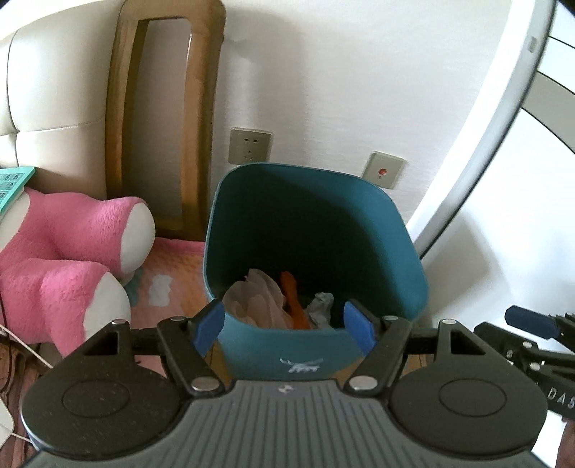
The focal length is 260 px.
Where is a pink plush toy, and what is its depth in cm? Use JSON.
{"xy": [67, 247], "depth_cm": 30.3}
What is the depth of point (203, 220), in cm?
47.8
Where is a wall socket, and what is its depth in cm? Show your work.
Pixel: (248, 145)
Opposite edges: (229, 145), (270, 149)
Size in the image = sqrt((270 - 229)^2 + (149 - 145)^2) = 41 px
Real size: about 8.3 cm
Depth = focal length * real size / size in the image = 260 * 8.3 / 41 = 52.6 cm
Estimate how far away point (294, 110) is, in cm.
44.9
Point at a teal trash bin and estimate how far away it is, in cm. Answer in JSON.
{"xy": [328, 228], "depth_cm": 39.5}
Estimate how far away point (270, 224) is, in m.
0.391
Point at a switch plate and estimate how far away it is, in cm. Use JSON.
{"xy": [382, 171], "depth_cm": 54.6}
